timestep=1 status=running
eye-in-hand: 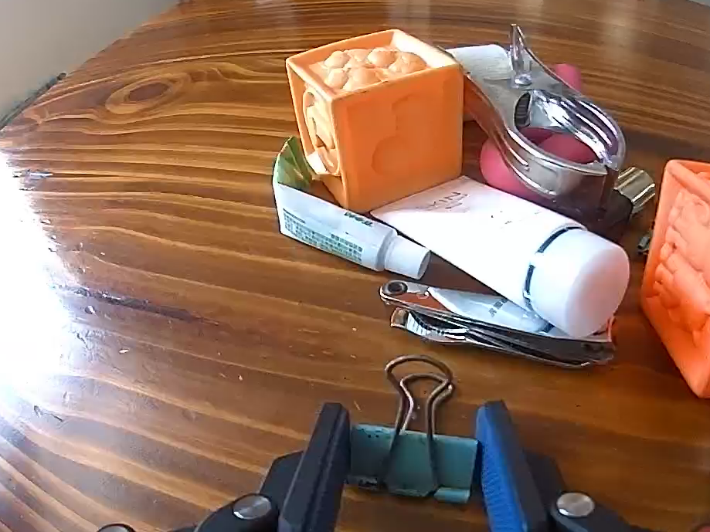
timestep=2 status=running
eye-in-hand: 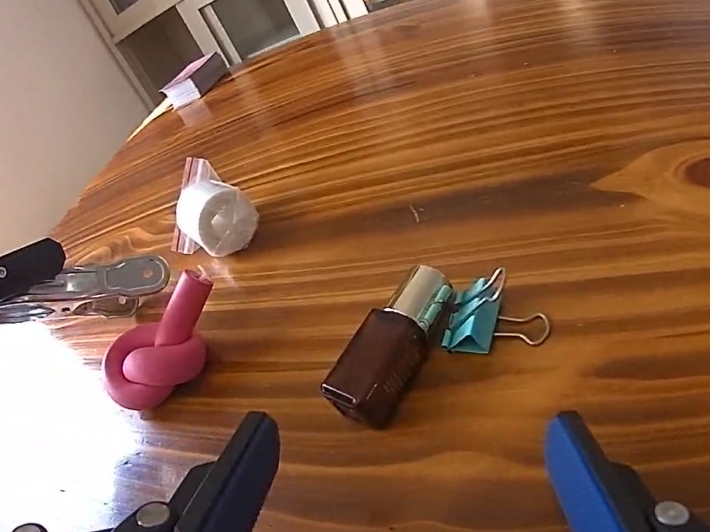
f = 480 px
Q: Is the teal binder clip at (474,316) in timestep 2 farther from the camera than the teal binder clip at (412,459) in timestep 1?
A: Yes
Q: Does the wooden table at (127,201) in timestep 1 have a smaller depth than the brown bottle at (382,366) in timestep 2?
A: No
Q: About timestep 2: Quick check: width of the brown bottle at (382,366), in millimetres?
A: 26
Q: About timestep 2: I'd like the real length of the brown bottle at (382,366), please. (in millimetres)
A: 62
